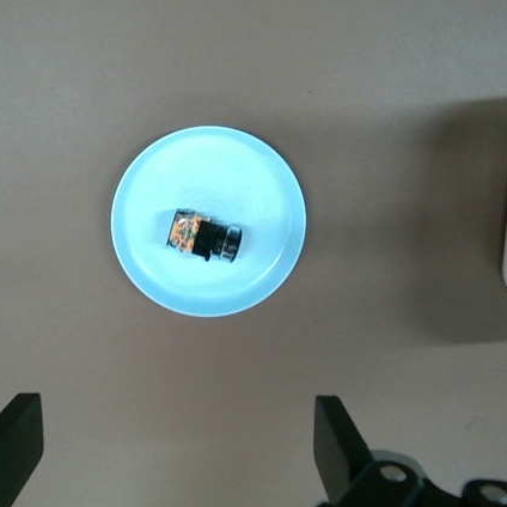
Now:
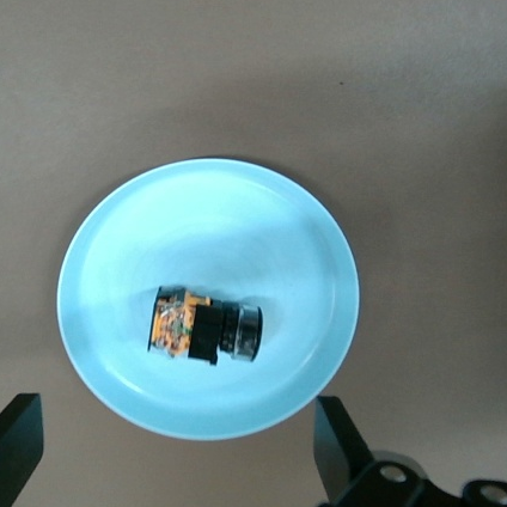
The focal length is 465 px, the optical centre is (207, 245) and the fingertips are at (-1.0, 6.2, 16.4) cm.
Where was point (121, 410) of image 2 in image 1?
[144, 290]
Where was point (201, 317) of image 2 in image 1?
[203, 227]
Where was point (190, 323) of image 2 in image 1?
[196, 230]
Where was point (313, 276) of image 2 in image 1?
[278, 214]
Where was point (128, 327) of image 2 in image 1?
[153, 233]
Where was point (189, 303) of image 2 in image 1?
[196, 218]
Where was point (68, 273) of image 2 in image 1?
[120, 194]
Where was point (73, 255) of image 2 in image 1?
[124, 182]
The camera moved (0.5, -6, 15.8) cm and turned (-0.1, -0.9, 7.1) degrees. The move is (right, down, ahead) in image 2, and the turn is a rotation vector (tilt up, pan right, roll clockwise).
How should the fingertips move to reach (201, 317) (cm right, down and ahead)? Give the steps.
In image 1: (203, 227)
Lens distortion: small
With the camera's turn undone = (203, 227) rotated by (0.1, 0.9, -7.1) degrees = (208, 226)
Shift in y = 226 − 317 = -91 px
Pixels from centre = 226 − 245 = -19 px
Depth = (focal length × move down − pixels from centre × move ahead) / shift = (465 × (-6) − (-19) × 15.8) / (-91) = (-2790 − (-300.2)) / (-91) = -2489.8 / (-91) = 27.4 cm
Right of the camera = (x − centre x) × depth / focal length = (201 − 207) × 27.4 / 465 = -0.4 cm
Down from the camera = (y − centre y) × depth / focal length = (317 − 245) × 27.4 / 465 = 4.2 cm
Offset = (right, down, depth) − fingertips = (-0.4, 4.2, 27.4) − (-1.0, 6.2, 16.4) = (0.6, -2.0, 11.0) cm
Would the fingertips close on that exact spot? no
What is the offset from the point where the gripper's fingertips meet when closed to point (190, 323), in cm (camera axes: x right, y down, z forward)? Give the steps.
In image 1: (196, 230)
Lens distortion: small
With the camera's turn undone = (196, 230) rotated by (0.1, 0.9, -7.1) degrees = (201, 230)
Shift in y = 230 − 323 = -93 px
Pixels from centre = 230 − 245 = -15 px
Depth = (focal length × move down − pixels from centre × move ahead) / shift = (465 × (-6) − (-15) × 15.8) / (-93) = (-2790 − (-237)) / (-93) = -2553 / (-93) = 27.5 cm
Right of the camera = (x − centre x) × depth / focal length = (190 − 207) × 27.5 / 465 = -1.0 cm
Down from the camera = (y − centre y) × depth / focal length = (323 − 245) × 27.5 / 465 = 4.6 cm
Offset = (right, down, depth) − fingertips = (-1.0, 4.6, 27.5) − (-1.0, 6.2, 16.4) = (0.0, -1.6, 11.1) cm
Would the fingertips close on that exact spot? no
